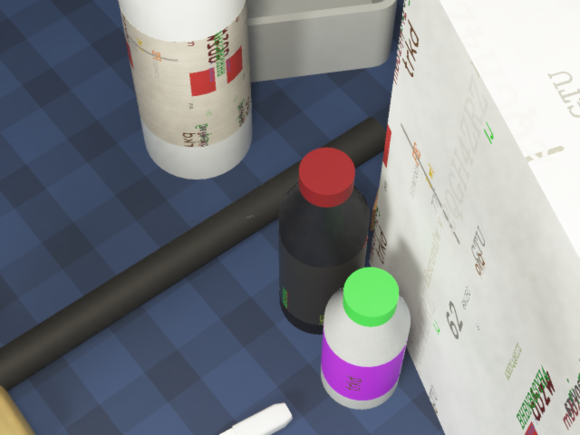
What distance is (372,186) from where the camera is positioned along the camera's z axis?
806 mm

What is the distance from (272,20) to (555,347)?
37.7cm

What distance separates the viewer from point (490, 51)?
1.605ft

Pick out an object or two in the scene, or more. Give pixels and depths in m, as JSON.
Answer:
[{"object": "bottle", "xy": [364, 340], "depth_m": 0.650}]

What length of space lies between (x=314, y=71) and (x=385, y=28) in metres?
0.06

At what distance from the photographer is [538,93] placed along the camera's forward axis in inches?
18.84

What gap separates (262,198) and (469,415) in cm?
20.7

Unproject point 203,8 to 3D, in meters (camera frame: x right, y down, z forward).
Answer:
(-0.048, -0.117, 0.657)

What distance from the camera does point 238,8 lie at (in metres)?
0.69

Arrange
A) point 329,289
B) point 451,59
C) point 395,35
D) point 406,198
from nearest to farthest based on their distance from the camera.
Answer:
1. point 451,59
2. point 406,198
3. point 329,289
4. point 395,35

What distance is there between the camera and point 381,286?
641 millimetres

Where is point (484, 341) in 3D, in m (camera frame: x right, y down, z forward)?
(0.097, 0.062, 0.586)

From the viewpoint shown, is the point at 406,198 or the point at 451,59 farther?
the point at 406,198

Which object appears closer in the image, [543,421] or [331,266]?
[543,421]

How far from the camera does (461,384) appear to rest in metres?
0.65

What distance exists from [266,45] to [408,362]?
9.49 inches

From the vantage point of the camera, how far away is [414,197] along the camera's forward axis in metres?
0.63

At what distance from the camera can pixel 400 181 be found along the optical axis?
25.46 inches
